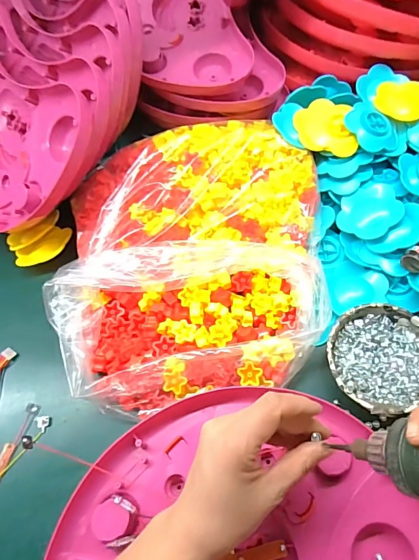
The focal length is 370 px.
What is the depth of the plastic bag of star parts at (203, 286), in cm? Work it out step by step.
Edge pixels: (185, 125), (185, 397)
Real span ≈ 33.4 cm
Apparent span = 397 − 125 = 272 px
Depth = focal length × real span ÷ apparent span = 370 × 33.4 ÷ 272 = 45.4 cm
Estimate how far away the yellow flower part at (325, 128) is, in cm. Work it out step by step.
Edge pixels: (298, 137), (355, 137)
Real span ≈ 7.7 cm
Apparent span = 355 − 298 = 57 px
Depth = focal length × real span ÷ apparent span = 370 × 7.7 ÷ 57 = 50.0 cm
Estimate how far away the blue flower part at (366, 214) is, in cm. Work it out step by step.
Edge pixels: (336, 215), (404, 215)
Real span ≈ 8.7 cm
Apparent span = 404 − 336 = 68 px
Depth = focal length × real span ÷ apparent span = 370 × 8.7 ÷ 68 = 47.3 cm
